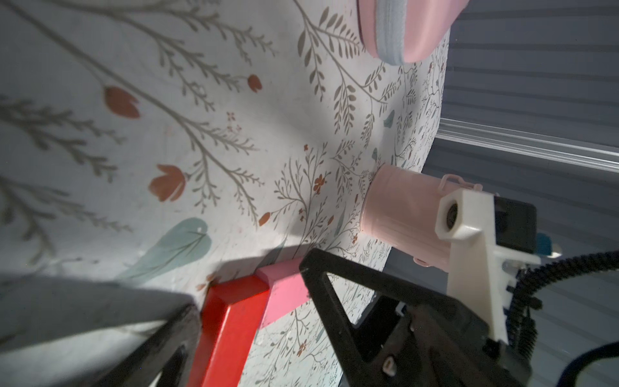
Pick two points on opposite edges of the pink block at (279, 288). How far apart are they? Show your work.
Physical span ≈ 3.2 cm
Edges: (275, 263), (285, 314)
Apparent span = √((285 - 275)² + (314 - 263)²) = 52 px
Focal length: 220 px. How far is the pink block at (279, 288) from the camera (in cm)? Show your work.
Depth = focal length · physical span / apparent span = 220 · 3.2 / 52 = 13.5 cm
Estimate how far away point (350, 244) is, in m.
0.259
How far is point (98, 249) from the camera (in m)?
0.061
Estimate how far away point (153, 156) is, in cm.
6.5
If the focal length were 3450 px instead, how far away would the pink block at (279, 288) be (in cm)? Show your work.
Depth = focal length · physical span / apparent span = 3450 · 3.2 / 52 = 212.3 cm
